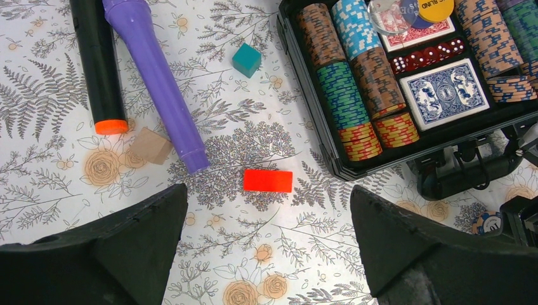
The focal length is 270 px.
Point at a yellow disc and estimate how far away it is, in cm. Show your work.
Pixel: (434, 17)
Opposite edges: (419, 11), (452, 11)
Apparent span = 452 - 419 = 33 px
Physical span ~ 4.1 cm
Depth = focal length * physical span / apparent span = 270 * 4.1 / 33 = 33.5 cm
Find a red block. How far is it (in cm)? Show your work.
Pixel: (262, 180)
Opposite edges: (243, 179), (292, 182)
Apparent span = sqrt((292 - 243)**2 + (182 - 179)**2) = 49 px
Physical span ~ 5.4 cm
Depth = focal length * physical span / apparent span = 270 * 5.4 / 49 = 29.8 cm
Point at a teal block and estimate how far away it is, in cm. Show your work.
Pixel: (247, 57)
Opposite edges: (236, 52), (258, 67)
Apparent span = sqrt((258 - 236)**2 + (67 - 52)**2) = 27 px
Physical span ~ 3.0 cm
Depth = focal length * physical span / apparent span = 270 * 3.0 / 27 = 30.0 cm
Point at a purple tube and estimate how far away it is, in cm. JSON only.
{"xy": [127, 13], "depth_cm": 29.4}
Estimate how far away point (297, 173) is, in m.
0.325
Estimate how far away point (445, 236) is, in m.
0.078
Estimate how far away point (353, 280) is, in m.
0.313
